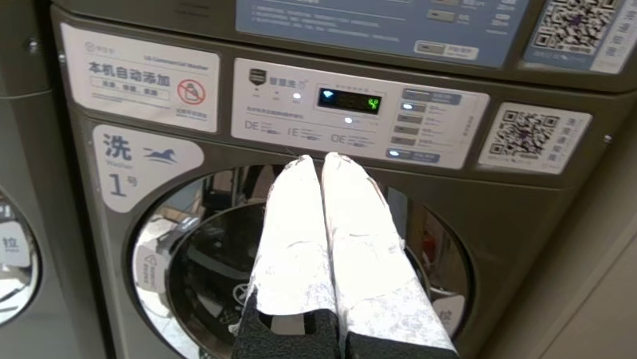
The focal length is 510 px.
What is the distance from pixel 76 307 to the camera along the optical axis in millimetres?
938

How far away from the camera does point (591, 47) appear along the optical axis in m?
0.550

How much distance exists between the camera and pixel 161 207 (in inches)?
28.38

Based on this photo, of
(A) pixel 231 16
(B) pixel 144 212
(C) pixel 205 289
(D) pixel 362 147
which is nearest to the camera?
(A) pixel 231 16

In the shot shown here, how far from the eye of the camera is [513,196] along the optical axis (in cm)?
68.0

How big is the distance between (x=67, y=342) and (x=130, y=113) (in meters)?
0.611

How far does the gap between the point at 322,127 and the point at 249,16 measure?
0.151 m

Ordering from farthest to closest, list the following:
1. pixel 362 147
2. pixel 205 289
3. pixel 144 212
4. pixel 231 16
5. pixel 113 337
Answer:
pixel 113 337
pixel 205 289
pixel 144 212
pixel 362 147
pixel 231 16

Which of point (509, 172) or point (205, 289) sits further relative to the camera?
point (205, 289)

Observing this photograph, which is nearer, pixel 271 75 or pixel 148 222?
pixel 271 75

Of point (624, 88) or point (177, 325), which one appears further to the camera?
point (177, 325)

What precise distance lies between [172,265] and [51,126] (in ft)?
0.881

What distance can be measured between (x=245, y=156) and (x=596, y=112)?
40.3 cm

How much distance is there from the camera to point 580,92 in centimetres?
58.5

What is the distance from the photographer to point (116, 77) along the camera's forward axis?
598 mm

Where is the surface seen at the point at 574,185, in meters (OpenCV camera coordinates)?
(0.318, 0.008, 0.678)

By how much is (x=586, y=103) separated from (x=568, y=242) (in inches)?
10.56

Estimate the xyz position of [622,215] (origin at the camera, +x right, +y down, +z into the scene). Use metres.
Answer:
(0.389, 0.046, 0.701)

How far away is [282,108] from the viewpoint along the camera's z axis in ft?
1.968

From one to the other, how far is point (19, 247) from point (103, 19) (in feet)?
1.540

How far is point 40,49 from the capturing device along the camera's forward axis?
0.634m

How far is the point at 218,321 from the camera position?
87.7cm

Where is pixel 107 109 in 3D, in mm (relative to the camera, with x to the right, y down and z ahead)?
(-260, -86, 628)
